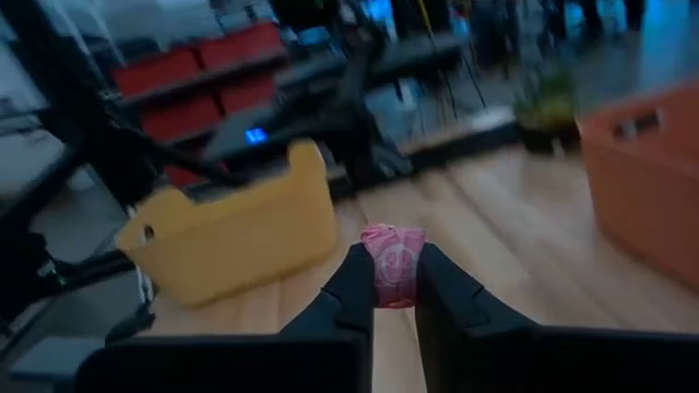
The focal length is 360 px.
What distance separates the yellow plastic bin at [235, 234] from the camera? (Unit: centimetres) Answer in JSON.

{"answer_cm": 42.2}

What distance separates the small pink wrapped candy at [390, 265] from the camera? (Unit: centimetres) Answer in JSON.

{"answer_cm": 10.0}

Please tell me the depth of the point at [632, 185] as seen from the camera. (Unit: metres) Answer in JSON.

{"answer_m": 0.308}

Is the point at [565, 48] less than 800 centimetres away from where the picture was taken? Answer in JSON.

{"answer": true}

